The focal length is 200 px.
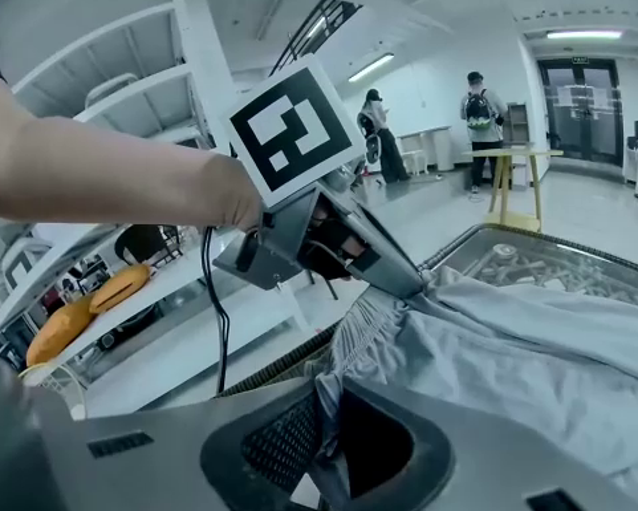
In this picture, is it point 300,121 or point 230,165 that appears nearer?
point 300,121

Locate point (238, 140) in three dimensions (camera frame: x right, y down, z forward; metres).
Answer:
(-0.049, -0.071, 0.112)

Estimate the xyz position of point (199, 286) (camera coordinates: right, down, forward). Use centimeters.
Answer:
(-97.3, 22.8, 150.3)

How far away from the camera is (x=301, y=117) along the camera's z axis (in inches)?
4.13

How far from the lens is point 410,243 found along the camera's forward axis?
1.707 metres

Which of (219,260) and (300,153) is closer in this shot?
(300,153)

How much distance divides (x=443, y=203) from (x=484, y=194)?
2.215 feet

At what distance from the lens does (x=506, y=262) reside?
0.197 meters

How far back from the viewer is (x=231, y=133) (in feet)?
0.368

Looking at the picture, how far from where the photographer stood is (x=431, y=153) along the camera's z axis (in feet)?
10.356

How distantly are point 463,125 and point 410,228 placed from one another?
2.478 meters

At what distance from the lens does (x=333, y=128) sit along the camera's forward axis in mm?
105

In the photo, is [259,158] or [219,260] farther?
[219,260]

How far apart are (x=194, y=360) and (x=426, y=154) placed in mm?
4290

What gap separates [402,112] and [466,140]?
57.93 inches

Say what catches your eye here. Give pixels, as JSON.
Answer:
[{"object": "pants", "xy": [329, 421]}]

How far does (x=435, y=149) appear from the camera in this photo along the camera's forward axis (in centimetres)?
298.5

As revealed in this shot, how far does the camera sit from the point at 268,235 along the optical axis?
0.136 metres
